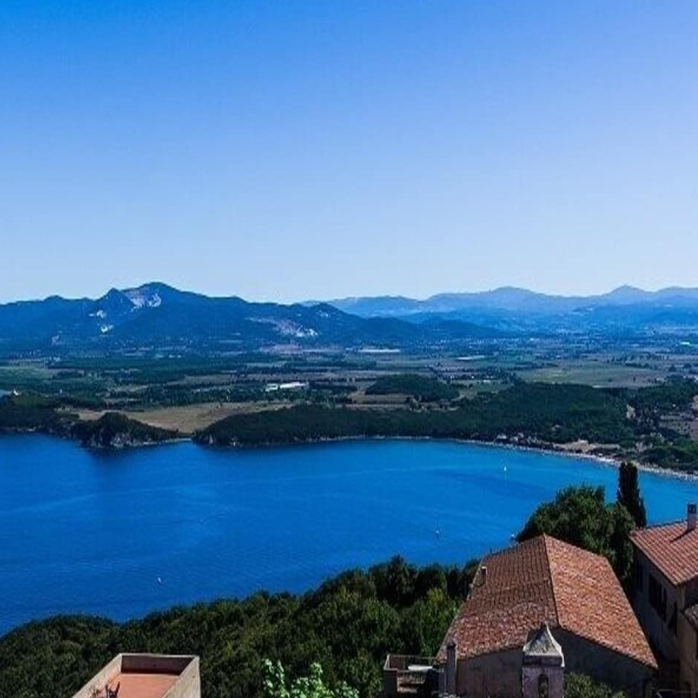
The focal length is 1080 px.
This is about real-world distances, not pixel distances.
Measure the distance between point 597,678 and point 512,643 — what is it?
295 cm

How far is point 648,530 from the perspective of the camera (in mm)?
39285

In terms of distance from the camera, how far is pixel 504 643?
79.7 ft

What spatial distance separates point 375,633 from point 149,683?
41.9 feet

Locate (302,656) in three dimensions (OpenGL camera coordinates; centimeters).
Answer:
(-158, -1072, -3656)

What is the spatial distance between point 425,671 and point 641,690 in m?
5.21

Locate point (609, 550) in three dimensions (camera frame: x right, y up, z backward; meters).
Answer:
(9.72, -7.62, -40.52)

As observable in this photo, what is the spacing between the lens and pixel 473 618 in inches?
1105

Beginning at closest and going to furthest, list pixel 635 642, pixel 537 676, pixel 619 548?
pixel 537 676 < pixel 635 642 < pixel 619 548

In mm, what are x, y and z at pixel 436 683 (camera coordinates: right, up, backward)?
(2166, -8221, -25884)

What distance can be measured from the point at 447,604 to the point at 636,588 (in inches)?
261

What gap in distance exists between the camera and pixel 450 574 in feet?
144

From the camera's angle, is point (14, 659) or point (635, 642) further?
point (14, 659)

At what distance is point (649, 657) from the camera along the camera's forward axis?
86.0ft

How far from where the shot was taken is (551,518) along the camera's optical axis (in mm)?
42541

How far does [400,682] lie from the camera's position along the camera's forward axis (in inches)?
1061

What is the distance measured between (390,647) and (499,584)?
247 inches

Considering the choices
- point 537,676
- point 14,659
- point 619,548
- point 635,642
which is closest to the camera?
point 537,676

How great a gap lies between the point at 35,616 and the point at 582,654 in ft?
196

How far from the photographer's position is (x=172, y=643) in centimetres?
4686

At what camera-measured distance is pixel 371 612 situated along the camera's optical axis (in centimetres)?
3988

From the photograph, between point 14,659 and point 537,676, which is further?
point 14,659
